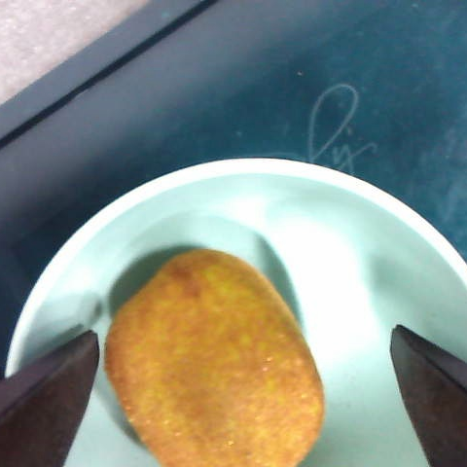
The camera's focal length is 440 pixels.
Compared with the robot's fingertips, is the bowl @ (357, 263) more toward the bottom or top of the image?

The bowl @ (357, 263) is closer to the top edge than the robot's fingertips.

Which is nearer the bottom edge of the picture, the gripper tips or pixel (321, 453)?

Pixel (321, 453) is nearer the bottom of the picture than the gripper tips.

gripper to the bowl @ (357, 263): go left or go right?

My answer: right.

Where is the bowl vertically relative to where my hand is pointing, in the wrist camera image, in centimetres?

You need 1.1 centimeters up.

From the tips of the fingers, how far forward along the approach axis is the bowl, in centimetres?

2.7 centimeters along the approach axis.

